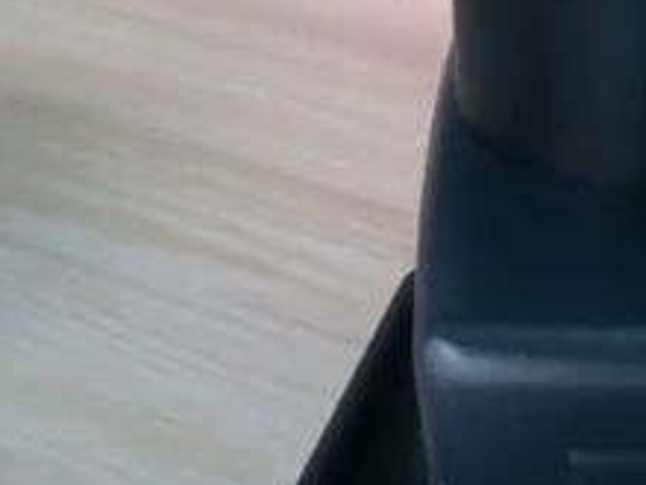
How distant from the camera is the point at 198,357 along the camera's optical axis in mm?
250

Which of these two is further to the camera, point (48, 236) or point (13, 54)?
point (13, 54)

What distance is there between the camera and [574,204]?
2.58 inches

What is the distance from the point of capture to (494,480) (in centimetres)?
6.2

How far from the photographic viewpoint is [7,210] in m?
0.31

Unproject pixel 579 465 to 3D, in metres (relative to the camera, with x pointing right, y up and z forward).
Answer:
(0.017, -0.015, 0.060)

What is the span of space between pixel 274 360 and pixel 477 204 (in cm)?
18.4

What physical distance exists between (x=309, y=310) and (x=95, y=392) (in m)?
0.06

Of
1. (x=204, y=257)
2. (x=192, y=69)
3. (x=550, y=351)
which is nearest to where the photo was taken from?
(x=550, y=351)

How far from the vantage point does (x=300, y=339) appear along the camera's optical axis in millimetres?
252

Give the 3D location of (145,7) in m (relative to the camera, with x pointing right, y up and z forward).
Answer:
(-0.067, 0.092, 0.417)

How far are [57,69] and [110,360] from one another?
159 mm

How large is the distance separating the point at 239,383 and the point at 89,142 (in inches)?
4.92

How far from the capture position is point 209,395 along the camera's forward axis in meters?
0.24

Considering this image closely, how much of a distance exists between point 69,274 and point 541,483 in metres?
0.23

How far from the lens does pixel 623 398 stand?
0.06 meters

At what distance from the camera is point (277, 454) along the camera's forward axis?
0.729ft

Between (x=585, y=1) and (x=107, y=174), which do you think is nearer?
(x=585, y=1)

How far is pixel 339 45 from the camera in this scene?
387 millimetres

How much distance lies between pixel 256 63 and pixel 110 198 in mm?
95

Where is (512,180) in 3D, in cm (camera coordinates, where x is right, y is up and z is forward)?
(1.4, 0.4, 6.9)

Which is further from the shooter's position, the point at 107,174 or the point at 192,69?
the point at 192,69

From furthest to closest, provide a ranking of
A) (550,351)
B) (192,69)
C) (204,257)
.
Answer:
(192,69) → (204,257) → (550,351)
